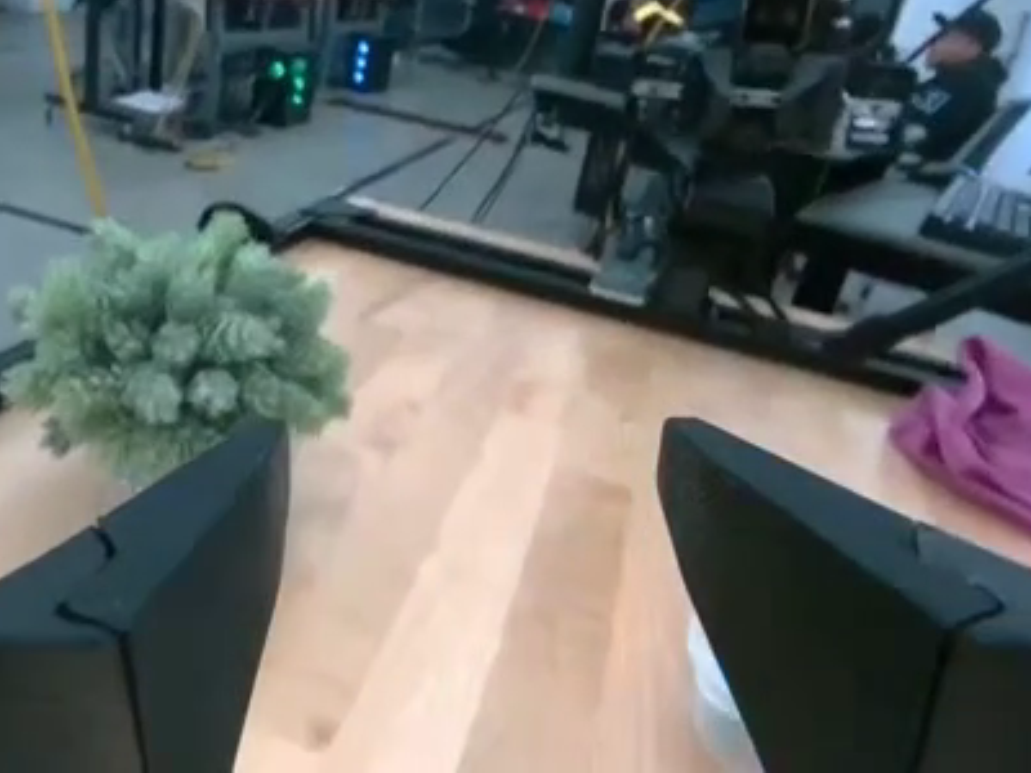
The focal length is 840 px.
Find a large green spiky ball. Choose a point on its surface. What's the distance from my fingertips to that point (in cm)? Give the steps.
Where the fingertips would meet: at (483, 462), depth ~ 11.0 cm
Large green spiky ball: at (173, 320), depth ~ 34.2 cm
Forward = object depth - fingertip depth = 34.2 - 11.0 = 23.2 cm
Right of the fingertips ~ -10.5 cm
Down from the fingertips ~ -1.7 cm
Straight-line distance = sqrt(forward**2 + right**2 + down**2) = sqrt(23.2**2 + (-10.5)**2 + (-1.7)**2) = 25.5 cm
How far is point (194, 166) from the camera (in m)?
3.409
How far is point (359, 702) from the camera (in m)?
0.325
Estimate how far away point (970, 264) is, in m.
0.867
